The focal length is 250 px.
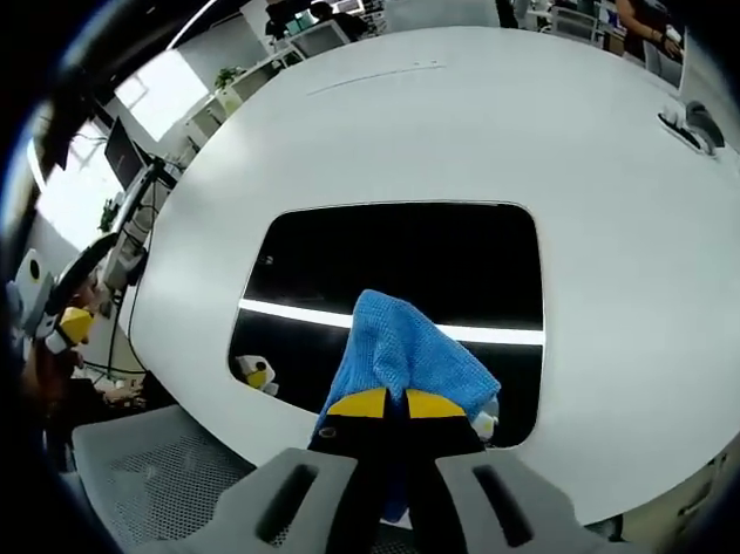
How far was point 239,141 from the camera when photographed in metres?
0.430

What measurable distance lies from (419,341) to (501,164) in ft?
0.546

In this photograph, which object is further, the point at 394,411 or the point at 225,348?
the point at 225,348

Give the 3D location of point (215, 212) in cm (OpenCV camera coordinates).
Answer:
(-23.3, -9.7, 30.9)

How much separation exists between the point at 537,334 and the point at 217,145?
764mm

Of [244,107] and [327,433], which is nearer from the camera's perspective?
[327,433]

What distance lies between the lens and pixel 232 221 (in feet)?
0.895

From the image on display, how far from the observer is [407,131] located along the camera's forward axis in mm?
232

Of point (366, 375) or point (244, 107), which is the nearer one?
point (366, 375)

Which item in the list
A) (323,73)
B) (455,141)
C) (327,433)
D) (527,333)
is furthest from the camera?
(323,73)

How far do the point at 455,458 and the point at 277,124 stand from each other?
51.5 cm

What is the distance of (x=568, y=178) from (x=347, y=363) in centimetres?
22.2

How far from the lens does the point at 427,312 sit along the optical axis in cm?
14.2

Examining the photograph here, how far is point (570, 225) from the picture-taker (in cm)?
13.2

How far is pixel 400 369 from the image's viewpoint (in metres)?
0.105

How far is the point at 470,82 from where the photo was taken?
0.255 meters

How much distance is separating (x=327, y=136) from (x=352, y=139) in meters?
0.049

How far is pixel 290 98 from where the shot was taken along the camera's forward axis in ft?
1.480

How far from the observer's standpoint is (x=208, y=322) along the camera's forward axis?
8.50 inches

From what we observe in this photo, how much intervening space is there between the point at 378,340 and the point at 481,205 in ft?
0.393

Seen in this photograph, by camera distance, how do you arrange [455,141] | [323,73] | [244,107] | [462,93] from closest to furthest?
[455,141] → [462,93] → [323,73] → [244,107]

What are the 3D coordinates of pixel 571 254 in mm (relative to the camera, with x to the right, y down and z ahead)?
(135, -16, 124)

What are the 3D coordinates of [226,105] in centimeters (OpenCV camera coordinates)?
(-220.8, -259.9, 260.3)
